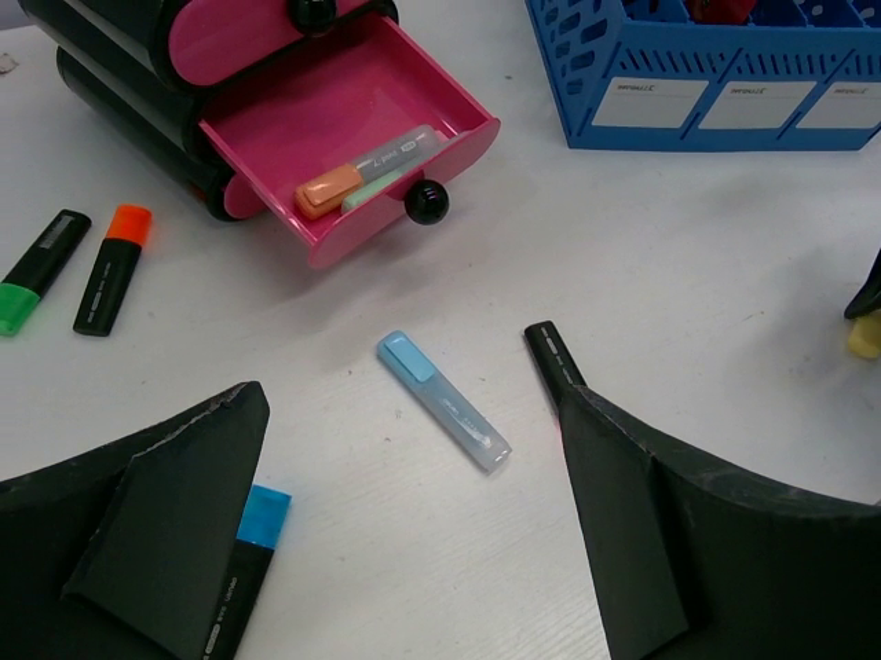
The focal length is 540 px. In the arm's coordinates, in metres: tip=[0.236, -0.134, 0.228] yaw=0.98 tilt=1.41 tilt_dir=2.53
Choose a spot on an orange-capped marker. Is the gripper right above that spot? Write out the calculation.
Orange-capped marker: pixel (130, 227)
Going straight down, the gripper lands at: (380, 533)
Offset right in the image ≈ -0.197 m
Offset up in the image ≈ 0.206 m
Image right, in the arm's axes = (cos(yaw), sin(yaw)) = (cos(0.98), sin(0.98)) = (0.557, 0.830)
Image up, in the arm's axes = (-sin(yaw), cos(yaw)) = (-0.830, 0.557)
Move = offset right × image right + offset up × image up = -0.197 × (0.557, 0.830) + 0.206 × (-0.830, 0.557) = (-0.281, -0.049) m
Goal = tip + move = (0.236, -0.134) + (-0.281, -0.049) = (-0.045, -0.183) m
Distance to move = √((-0.281)² + (-0.049)²) = 0.285 m
Lined up (within 0.02 m)? 0.285 ≥ 0.02, so no
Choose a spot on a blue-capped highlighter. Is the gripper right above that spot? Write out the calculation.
Blue-capped highlighter: pixel (402, 356)
Going straight down, the gripper lands at: (380, 533)
Offset right in the image ≈ 0.008 m
Offset up in the image ≈ 0.114 m
Image right, in the arm's axes = (cos(yaw), sin(yaw)) = (cos(0.98), sin(0.98)) = (0.557, 0.830)
Image up, in the arm's axes = (-sin(yaw), cos(yaw)) = (-0.830, 0.557)
Move = offset right × image right + offset up × image up = 0.008 × (0.557, 0.830) + 0.114 × (-0.830, 0.557) = (-0.090, 0.070) m
Goal = tip + move = (0.236, -0.134) + (-0.090, 0.070) = (0.146, -0.064) m
Distance to move = √((-0.090)² + 0.070²) = 0.114 m
Lined up (within 0.02 m)? 0.114 ≥ 0.02, so no
